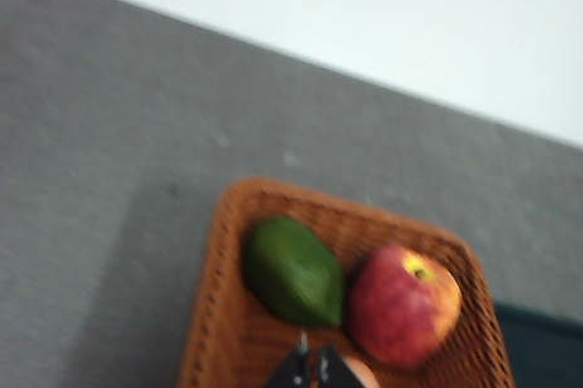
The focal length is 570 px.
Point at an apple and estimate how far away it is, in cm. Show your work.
Position in the image: (404, 303)
Edges: (380, 360), (424, 256)
Size in the image = √((424 - 380)² + (360 - 256)²) = 113 px
Real size ≈ 7.5 cm
Distance from the camera = focal length · real size / size in the image = 570 · 7.5 / 113 = 37.8 cm
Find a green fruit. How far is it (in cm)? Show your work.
Position in the image: (294, 274)
Edges: (293, 219), (293, 322)
Size in the image = 322 - 219 = 103 px
Real size ≈ 6.7 cm
Distance from the camera = focal length · real size / size in the image = 570 · 6.7 / 103 = 37.1 cm
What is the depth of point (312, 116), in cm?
60.9
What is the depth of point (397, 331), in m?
0.358
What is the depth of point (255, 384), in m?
0.355
